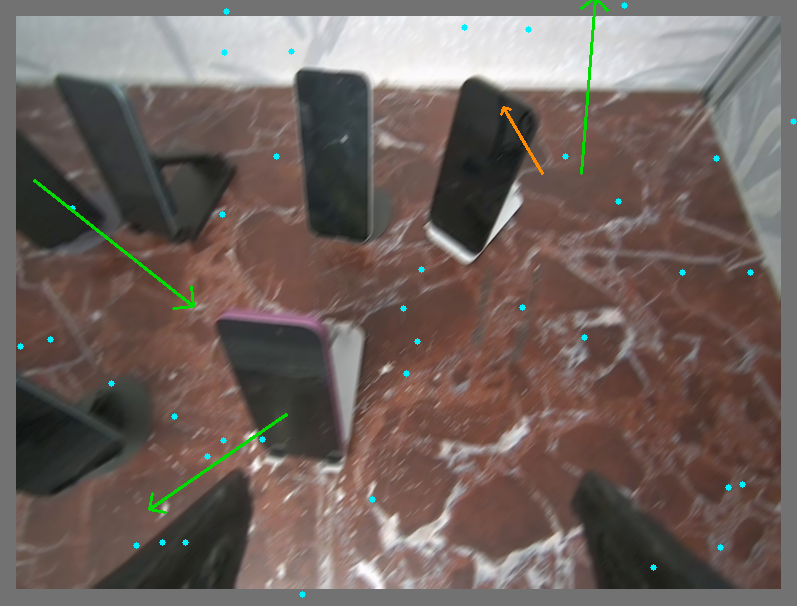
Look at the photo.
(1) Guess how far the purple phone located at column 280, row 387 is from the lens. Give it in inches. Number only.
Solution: 9.3
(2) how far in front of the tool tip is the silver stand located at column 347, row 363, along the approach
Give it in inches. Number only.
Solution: 8.0
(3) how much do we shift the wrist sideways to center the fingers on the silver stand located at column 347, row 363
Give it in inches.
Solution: 2.2 to the left
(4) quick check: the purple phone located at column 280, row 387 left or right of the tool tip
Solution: left
